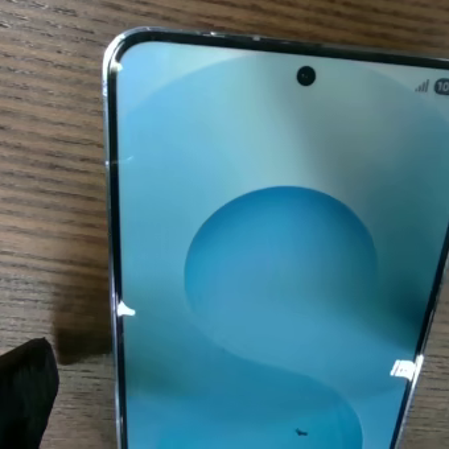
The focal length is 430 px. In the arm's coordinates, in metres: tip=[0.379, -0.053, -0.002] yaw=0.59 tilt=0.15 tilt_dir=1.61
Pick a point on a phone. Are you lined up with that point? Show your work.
Phone: pixel (291, 147)
Going straight down, the gripper lands at: (261, 345)
Offset right in the picture ~ 0.005 m
Offset up in the picture ~ 0.047 m
Picture right, in the arm's axes = (cos(yaw), sin(yaw)) = (cos(0.59), sin(0.59)) = (0.831, 0.556)
Picture up, in the arm's axes = (-sin(yaw), cos(yaw)) = (-0.556, 0.831)
Move = offset right * picture right + offset up * picture up = 0.005 * (0.831, 0.556) + 0.047 * (-0.556, 0.831) = (-0.022, 0.042) m
New position = tip + move = (0.379, -0.053) + (-0.022, 0.042) = (0.357, -0.011) m
Length of the move = sqrt((-0.022)**2 + 0.042**2) = 0.047 m
Lined up (within 0.02 m)? 0.047 >= 0.02, so no
